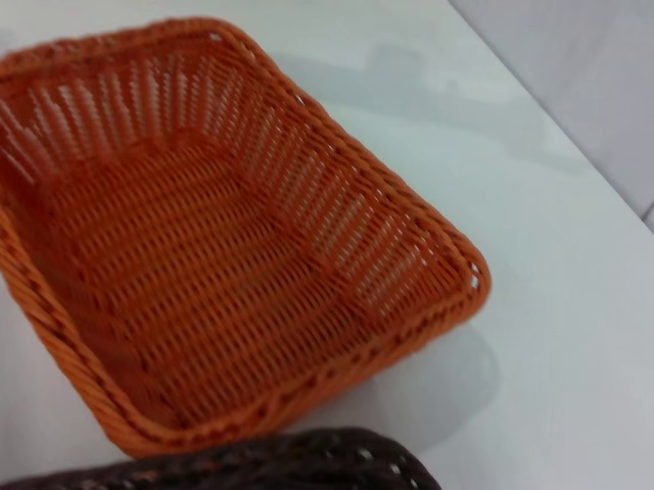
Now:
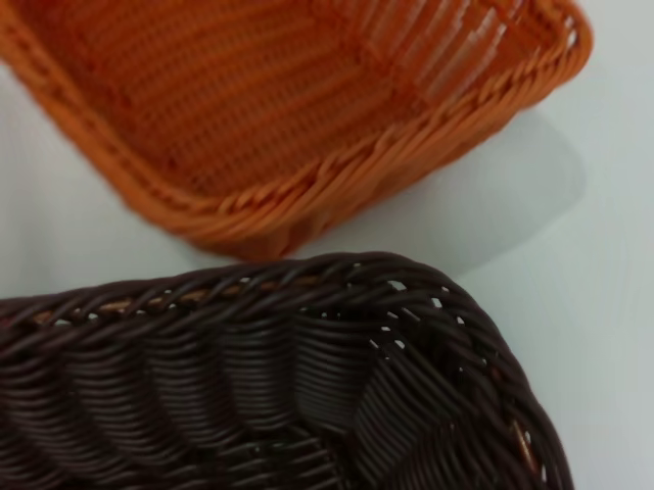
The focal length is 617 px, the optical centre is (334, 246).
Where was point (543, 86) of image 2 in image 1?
[450, 323]
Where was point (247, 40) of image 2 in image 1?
[218, 251]
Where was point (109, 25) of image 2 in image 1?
[100, 237]
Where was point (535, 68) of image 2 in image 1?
[445, 308]
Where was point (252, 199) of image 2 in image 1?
[214, 430]
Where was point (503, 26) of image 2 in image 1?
[424, 260]
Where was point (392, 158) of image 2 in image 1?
[330, 389]
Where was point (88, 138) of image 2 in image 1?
[81, 373]
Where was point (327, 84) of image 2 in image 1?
[284, 291]
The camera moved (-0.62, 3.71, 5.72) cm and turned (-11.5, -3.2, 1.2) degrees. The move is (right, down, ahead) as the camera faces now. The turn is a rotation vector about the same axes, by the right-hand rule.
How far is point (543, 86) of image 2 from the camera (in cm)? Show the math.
Match in image 1: (450, 323)
Lens distortion: small
Corrected for the turn = (450, 323) rotated by (11.5, 3.2, -1.2) degrees = (486, 196)
Disparity in y = 196 - 86 = 110 px
Pixels from centre = 196 - 246 = -50 px
Depth = (focal length · move down - pixels from centre · move ahead) / disparity = (617 · 3.71 - (-50) · 5.72) / 110 = (2289.07 - (-286)) / 110 = 2575.07 / 110 = 23.4 cm
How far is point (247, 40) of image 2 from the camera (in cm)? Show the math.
Match in image 1: (218, 251)
Lens distortion: small
Corrected for the turn = (218, 251) rotated by (11.5, 3.2, -1.2) degrees = (250, 128)
Disparity in y = 128 - 40 = 88 px
Pixels from centre = 128 - 246 = -118 px
Depth = (focal length · move down - pixels from centre · move ahead) / disparity = (617 · 3.71 - (-118) · 5.72) / 88 = (2289.07 - (-674.96)) / 88 = 2964.03 / 88 = 33.7 cm
